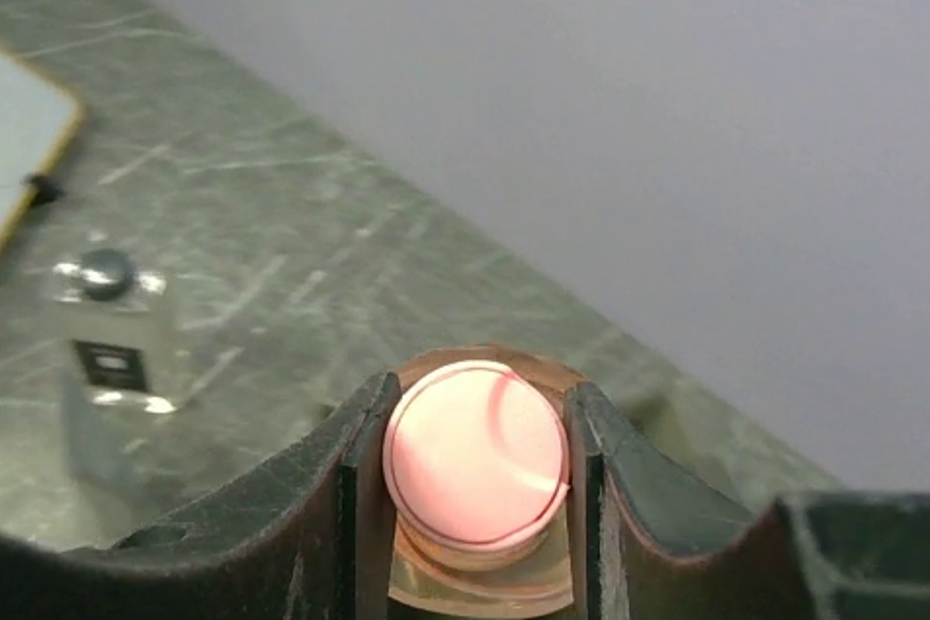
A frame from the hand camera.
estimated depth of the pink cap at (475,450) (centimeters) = 12
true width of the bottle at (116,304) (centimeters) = 8
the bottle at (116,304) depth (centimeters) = 52
